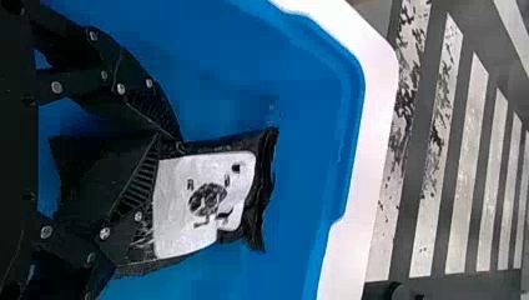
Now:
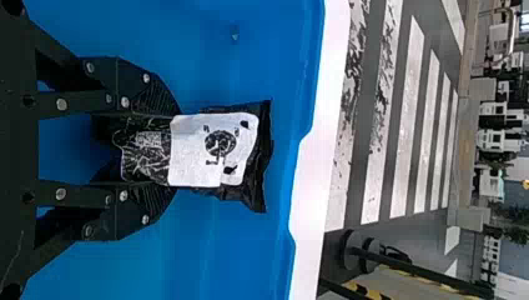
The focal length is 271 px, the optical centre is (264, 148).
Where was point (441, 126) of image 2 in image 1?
[510, 173]
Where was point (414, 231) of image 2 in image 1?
[477, 294]
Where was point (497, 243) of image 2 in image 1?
out of view
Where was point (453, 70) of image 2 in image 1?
[525, 110]
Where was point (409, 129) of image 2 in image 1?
[470, 173]
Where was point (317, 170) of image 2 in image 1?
[356, 232]
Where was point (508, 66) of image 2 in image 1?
out of view
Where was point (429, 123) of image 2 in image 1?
[495, 168]
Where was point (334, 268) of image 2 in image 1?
out of view
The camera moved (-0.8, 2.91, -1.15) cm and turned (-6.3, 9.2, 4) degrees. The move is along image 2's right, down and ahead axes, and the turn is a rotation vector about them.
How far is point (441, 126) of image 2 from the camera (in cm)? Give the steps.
In image 1: (510, 173)
Lens distortion: small
Without the rotation = (510, 173) rotated by (6.3, -9.2, -4) degrees = (440, 128)
Shift in y = 128 - 126 = 2 px, too small to triangulate
Estimated depth ≈ 440.2 cm
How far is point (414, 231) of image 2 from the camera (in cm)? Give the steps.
In image 1: (477, 294)
Lens distortion: small
Without the rotation = (477, 294) rotated by (6.3, -9.2, -4) degrees = (414, 234)
Shift in y = 234 - 231 = 3 px, too small to triangulate
Estimated depth ≈ 365.5 cm
